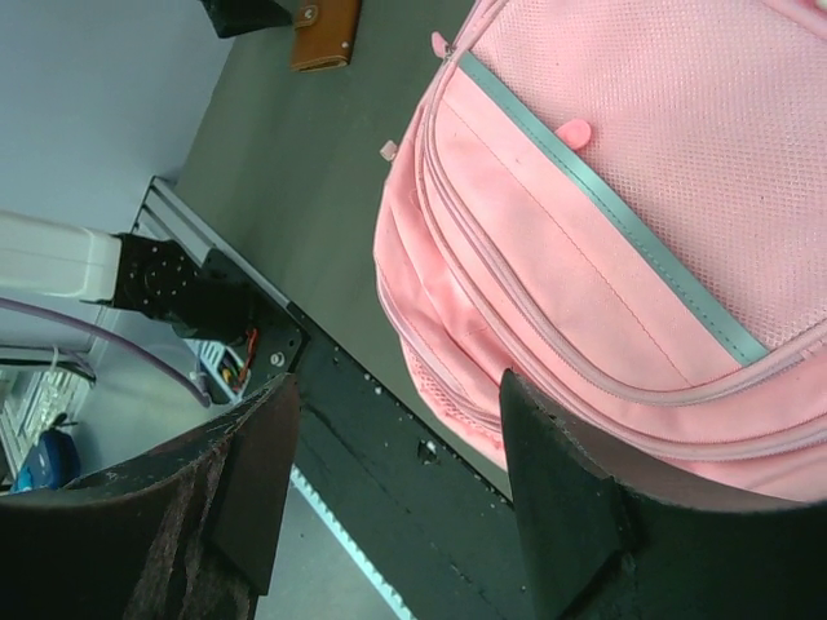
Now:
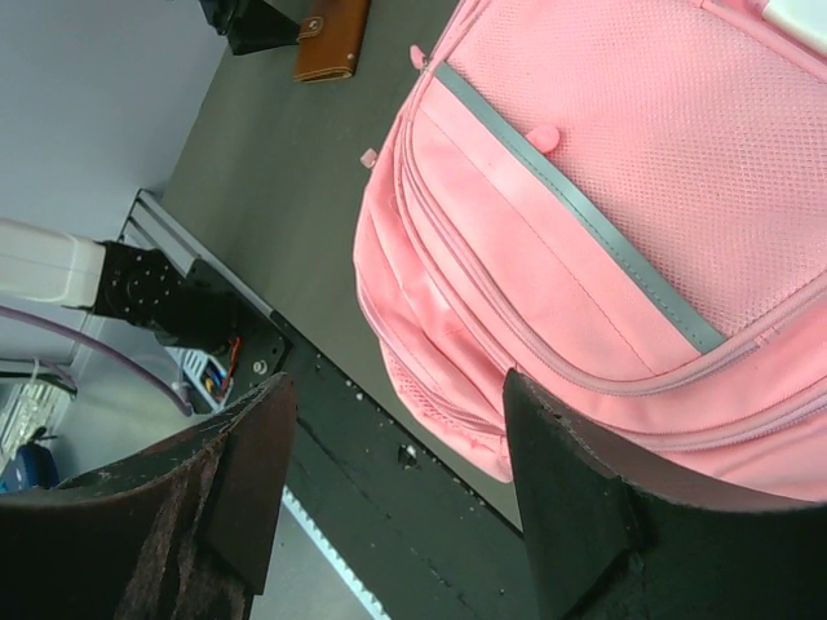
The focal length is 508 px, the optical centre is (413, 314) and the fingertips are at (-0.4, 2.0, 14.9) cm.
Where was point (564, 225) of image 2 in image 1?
[595, 226]
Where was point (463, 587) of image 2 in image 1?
[484, 583]
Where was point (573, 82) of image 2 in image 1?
[606, 74]
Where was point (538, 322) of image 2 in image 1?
[567, 326]
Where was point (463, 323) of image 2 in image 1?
[487, 322]
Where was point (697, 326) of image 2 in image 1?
[738, 337]
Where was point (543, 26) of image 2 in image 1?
[574, 14]
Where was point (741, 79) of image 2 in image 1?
[791, 74]
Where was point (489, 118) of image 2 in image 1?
[516, 111]
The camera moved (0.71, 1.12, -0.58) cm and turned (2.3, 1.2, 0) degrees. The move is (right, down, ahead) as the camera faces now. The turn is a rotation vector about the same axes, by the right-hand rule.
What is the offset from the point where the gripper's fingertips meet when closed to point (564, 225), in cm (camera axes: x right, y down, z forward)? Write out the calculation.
In image 1: (595, 226)
Lens distortion: small
Without the rotation = (595, 226) rotated by (-2.3, -1.2, 0) degrees = (582, 247)
Shift in y = 247 - 225 = 22 px
Pixels from centre = 247 - 314 = -67 px
Depth = (focal length * move down - pixels from centre * move ahead) / shift = (508 * 1.12 - (-67) * (-0.58)) / 22 = (568.96 - 38.86) / 22 = 530.1 / 22 = 24.1 cm
Right of the camera = (x - centre x) * depth / focal length = (564 - 413) * 24.1 / 508 = 7.2 cm
Down from the camera = (y - centre y) * depth / focal length = (225 - 314) * 24.1 / 508 = -4.2 cm
From the fingertips = (right, down, depth) - fingertips = (7.2, -4.2, 24.1) - (-0.4, 2.0, 14.9) = (7.6, -6.2, 9.2) cm
Between the fingers? no
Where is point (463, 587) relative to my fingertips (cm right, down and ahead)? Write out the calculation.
In image 1: (484, 583)
Lens distortion: small
Without the rotation = (484, 583) rotated by (-2.3, -1.2, 0) degrees = (475, 609)
Shift in y = 609 - 587 = 22 px
Pixels from centre = 609 - 314 = 295 px
Depth = (focal length * move down - pixels from centre * move ahead) / shift = (508 * 1.12 - 295 * (-0.58)) / 22 = (568.96 - (-171.1)) / 22 = 740.06 / 22 = 33.6 cm
Right of the camera = (x - centre x) * depth / focal length = (463 - 413) * 33.6 / 508 = 3.3 cm
Down from the camera = (y - centre y) * depth / focal length = (587 - 314) * 33.6 / 508 = 18.1 cm
From the fingertips = (right, down, depth) - fingertips = (3.3, 18.1, 33.6) - (-0.4, 2.0, 14.9) = (3.7, 16.1, 18.7) cm
Between the fingers? no
